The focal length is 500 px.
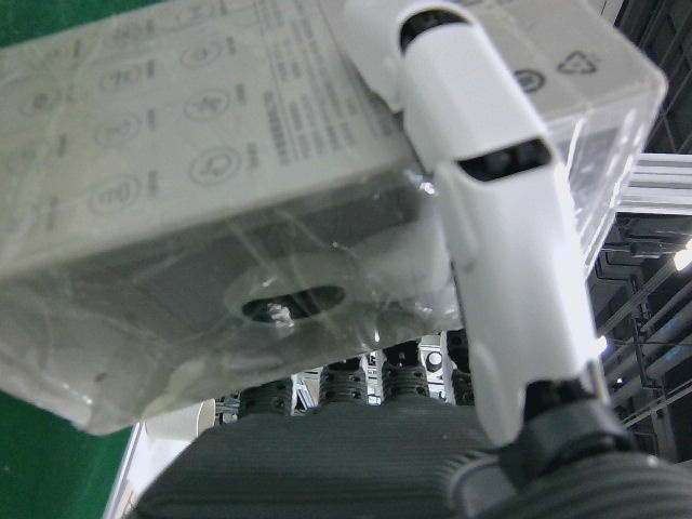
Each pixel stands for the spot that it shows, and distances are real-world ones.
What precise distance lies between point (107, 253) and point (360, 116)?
2.88 inches

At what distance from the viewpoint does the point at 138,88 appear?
16.4 cm

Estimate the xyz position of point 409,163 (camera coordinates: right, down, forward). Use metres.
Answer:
(0.015, -0.024, 0.122)

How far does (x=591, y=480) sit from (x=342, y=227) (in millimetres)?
89

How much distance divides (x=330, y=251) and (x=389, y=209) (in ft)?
0.205

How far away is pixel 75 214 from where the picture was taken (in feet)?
0.425

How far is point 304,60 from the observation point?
148 millimetres

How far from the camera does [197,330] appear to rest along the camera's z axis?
167 mm

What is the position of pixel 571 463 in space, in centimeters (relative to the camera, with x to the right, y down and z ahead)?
(4.1, 3.7, 9.1)

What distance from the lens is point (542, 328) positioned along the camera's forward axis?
95mm

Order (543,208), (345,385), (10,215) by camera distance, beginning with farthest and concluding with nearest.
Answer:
(345,385), (10,215), (543,208)

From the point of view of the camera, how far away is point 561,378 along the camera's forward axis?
9.6 centimetres

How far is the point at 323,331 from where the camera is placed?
175mm

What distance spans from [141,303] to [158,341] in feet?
0.123

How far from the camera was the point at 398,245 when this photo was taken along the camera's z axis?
16.8cm

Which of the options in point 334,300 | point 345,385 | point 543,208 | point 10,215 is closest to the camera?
point 543,208

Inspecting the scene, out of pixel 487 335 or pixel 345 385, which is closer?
pixel 487 335

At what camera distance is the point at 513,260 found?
0.096 meters

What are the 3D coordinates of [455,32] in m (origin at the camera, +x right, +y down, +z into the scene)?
(0.025, -0.054, 0.117)

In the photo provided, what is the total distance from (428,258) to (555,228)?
0.072 m

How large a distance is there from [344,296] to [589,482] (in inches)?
4.08

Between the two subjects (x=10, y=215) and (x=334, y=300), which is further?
(x=334, y=300)
